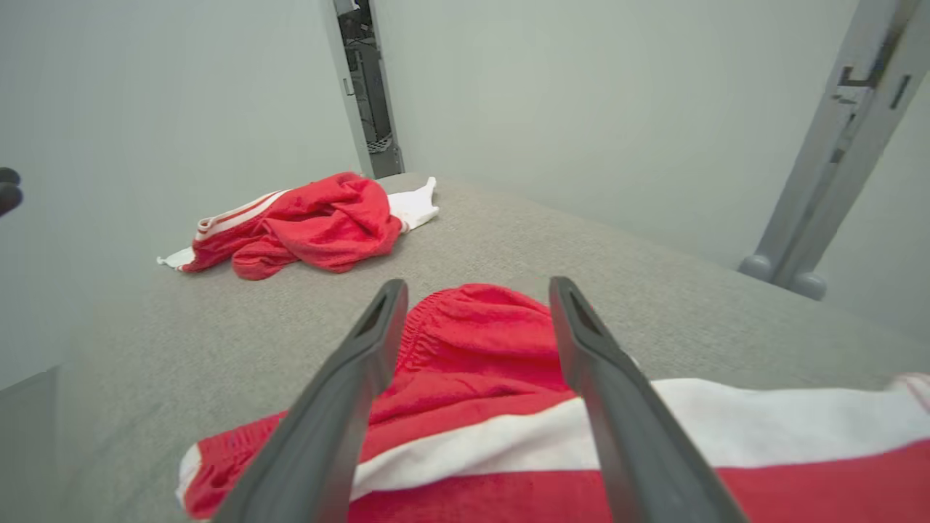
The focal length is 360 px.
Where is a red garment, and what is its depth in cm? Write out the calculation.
Position in the image: (324, 224)
Endpoints: (179, 270), (389, 208)
Size in the image = √((389 - 179)² + (270 - 208)²) = 219 px
Real size ≈ 23.0 cm
Depth = focal length × real size / size in the image = 360 × 23.0 / 219 = 37.8 cm
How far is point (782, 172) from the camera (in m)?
0.47
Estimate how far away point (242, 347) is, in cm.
28.0
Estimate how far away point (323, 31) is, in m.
0.73
